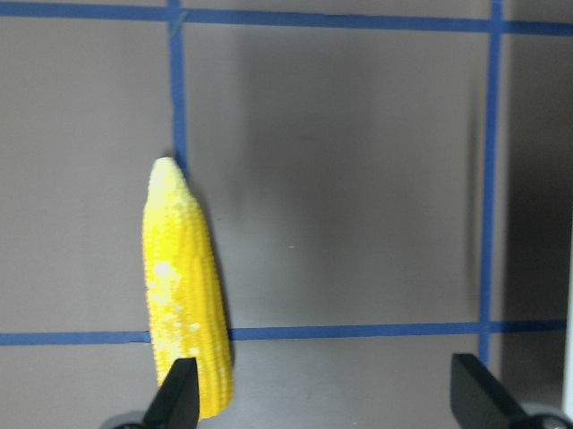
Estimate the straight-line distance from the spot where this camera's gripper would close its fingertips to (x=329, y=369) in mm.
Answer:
202

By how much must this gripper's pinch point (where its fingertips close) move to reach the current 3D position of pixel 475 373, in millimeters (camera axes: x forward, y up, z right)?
(-32, 9, 45)

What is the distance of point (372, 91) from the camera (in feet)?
1.070

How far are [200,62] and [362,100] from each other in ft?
0.419

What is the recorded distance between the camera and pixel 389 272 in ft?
1.127

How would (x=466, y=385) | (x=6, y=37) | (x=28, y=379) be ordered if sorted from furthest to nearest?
1. (x=28, y=379)
2. (x=6, y=37)
3. (x=466, y=385)

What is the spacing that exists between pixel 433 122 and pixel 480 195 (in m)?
0.072

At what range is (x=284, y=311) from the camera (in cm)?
34.1

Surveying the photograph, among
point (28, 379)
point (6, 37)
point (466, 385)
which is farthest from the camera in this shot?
point (28, 379)

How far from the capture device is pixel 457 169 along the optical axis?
1.109 feet

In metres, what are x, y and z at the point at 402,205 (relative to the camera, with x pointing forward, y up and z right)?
(0.338, 0.009, 0.092)

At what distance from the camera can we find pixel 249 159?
1.067ft

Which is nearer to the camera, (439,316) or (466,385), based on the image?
(466,385)

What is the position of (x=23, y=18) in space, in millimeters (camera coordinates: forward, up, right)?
(299, 144, -192)

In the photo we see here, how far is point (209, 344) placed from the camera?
0.985ft

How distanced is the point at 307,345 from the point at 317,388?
3.9cm

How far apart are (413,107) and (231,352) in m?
0.247

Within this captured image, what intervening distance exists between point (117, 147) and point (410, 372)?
301mm

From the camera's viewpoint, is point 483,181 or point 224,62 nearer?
point 224,62

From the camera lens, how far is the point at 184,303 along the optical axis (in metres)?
0.295

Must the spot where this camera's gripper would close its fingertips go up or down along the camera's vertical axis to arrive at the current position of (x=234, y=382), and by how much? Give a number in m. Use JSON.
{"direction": "down", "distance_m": 0.080}

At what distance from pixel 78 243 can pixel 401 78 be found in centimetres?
28.4

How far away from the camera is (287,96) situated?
1.055ft

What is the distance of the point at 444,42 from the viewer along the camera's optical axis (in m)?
0.326

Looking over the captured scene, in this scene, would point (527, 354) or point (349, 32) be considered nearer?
point (349, 32)

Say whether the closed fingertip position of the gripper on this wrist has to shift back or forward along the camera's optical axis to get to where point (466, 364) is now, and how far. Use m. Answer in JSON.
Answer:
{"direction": "back", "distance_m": 0.026}

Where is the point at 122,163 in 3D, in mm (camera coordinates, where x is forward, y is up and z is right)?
(318, 41, -128)
